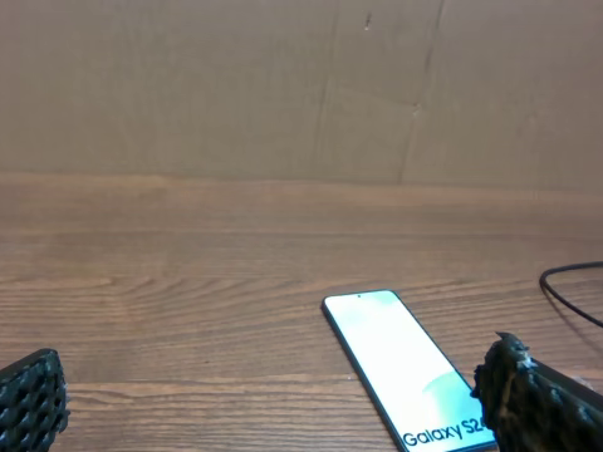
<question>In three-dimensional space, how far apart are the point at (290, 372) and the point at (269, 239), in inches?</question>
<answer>7.6</answer>
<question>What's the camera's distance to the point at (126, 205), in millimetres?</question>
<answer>501</answer>
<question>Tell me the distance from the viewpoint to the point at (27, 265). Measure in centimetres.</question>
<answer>37.4</answer>
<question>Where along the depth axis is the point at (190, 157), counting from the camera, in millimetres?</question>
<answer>594</answer>
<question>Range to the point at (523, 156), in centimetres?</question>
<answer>69.8</answer>
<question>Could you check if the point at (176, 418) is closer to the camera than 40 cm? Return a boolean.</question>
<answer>True</answer>
